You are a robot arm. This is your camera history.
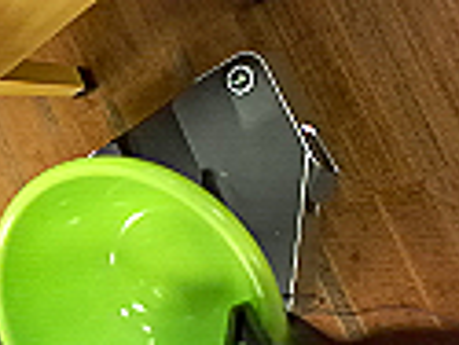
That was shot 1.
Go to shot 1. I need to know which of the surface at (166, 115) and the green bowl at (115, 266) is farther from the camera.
The surface at (166, 115).
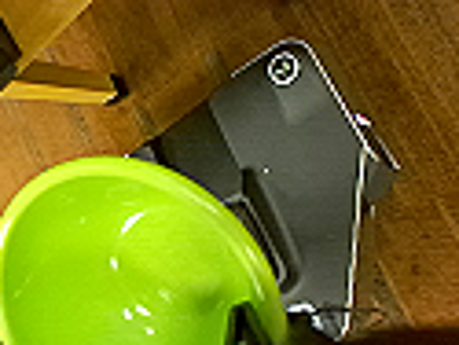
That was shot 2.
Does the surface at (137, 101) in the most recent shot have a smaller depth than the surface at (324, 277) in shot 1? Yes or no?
No.
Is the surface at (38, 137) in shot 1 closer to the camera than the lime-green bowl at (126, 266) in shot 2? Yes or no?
No.
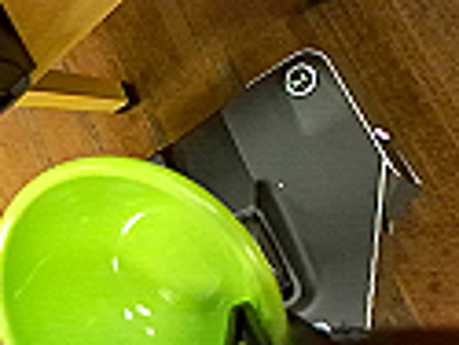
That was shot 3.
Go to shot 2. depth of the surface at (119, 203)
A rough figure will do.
About 6 in.
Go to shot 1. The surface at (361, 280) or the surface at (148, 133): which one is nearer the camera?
The surface at (148, 133).
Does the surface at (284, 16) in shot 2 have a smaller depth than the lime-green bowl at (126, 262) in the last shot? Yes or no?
No.
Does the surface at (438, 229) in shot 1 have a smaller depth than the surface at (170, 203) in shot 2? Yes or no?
No.
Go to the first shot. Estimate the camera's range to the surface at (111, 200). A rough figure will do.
About 6 in.
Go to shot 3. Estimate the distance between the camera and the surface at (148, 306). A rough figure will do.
About 7 in.
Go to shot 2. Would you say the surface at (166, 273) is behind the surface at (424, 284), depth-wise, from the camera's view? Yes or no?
No.
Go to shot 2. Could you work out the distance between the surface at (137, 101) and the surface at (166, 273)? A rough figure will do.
About 41 in.
